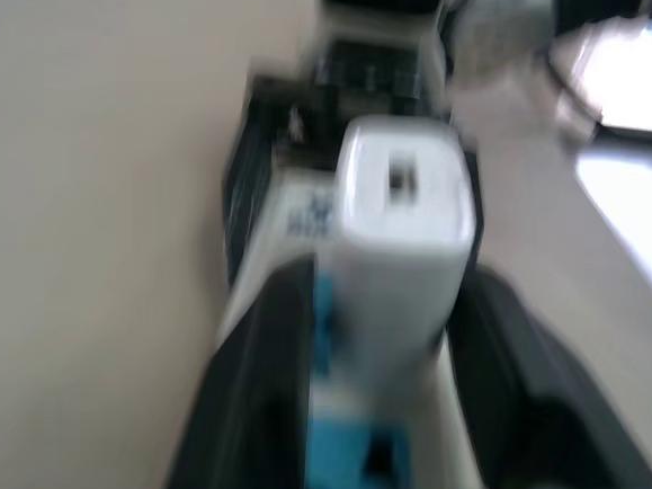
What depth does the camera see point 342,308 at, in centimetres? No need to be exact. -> 8 centimetres
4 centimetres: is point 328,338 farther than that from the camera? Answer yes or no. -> yes
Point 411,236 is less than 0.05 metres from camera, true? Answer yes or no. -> no
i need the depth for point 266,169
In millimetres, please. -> 157 millimetres
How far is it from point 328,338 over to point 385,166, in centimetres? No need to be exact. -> 3 centimetres
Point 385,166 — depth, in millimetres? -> 80 millimetres
